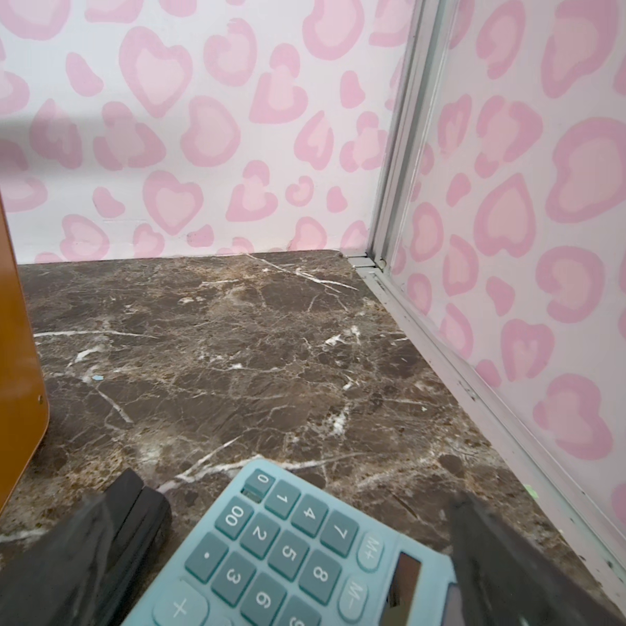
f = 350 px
<question>Tool tip moves 2 cm along its heading. Still short of the calculator at (285, 553) afterwards? Answer in JSON.</question>
<answer>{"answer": true}</answer>
<question>how much to move the arm left or right and up or down so it lines up with the calculator at (285, 553)
(Unit: centimeters) Answer in JSON. Use signs: + is right and down.</question>
<answer>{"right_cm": 0.2, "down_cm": 8.2}</answer>
